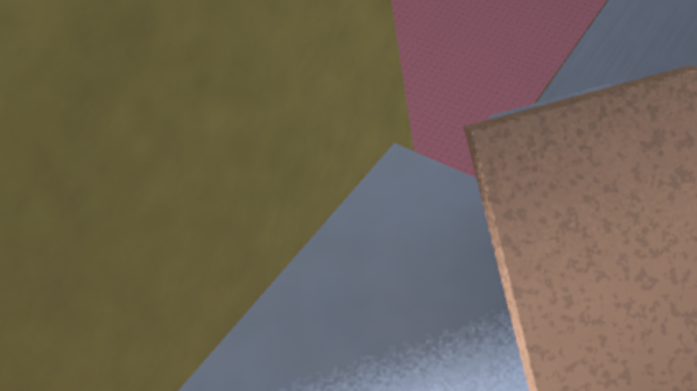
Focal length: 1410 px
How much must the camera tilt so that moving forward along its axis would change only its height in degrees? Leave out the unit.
42
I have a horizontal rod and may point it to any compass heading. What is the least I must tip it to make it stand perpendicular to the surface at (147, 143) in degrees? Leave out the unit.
0
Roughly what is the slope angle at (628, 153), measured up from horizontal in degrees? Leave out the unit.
51
